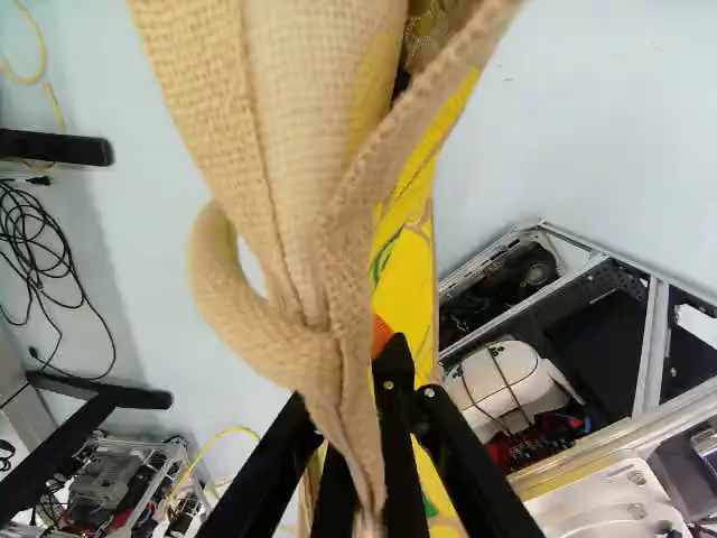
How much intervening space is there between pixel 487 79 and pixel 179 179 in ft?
2.634

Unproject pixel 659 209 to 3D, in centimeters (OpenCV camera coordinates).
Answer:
(77.2, -18.9, 68.9)

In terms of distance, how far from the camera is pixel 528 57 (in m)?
0.577

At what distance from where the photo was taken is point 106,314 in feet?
2.932

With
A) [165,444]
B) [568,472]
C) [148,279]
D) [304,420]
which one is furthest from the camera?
[165,444]

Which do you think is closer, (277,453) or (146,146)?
(277,453)

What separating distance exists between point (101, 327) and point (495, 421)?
124.8 centimetres

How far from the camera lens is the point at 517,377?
372mm

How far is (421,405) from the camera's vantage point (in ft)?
0.400

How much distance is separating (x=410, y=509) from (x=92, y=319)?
1.281 meters

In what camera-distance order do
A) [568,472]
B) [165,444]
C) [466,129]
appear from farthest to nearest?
1. [165,444]
2. [466,129]
3. [568,472]

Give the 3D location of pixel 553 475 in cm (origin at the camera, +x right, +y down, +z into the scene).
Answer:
(19.2, 20.3, 27.2)

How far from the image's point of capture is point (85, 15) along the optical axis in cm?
55.7

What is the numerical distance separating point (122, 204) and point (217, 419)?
86.6 centimetres

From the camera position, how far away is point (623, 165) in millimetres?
652

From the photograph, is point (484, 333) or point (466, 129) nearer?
point (484, 333)

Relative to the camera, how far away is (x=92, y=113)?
2.110ft

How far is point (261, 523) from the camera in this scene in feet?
0.283

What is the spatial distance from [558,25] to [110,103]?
1.053 m

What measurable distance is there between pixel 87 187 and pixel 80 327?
53.5cm

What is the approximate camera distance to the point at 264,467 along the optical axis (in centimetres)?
9.2

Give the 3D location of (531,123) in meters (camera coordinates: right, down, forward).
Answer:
(0.386, -0.371, 0.627)

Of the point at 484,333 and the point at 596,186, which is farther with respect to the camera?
the point at 596,186
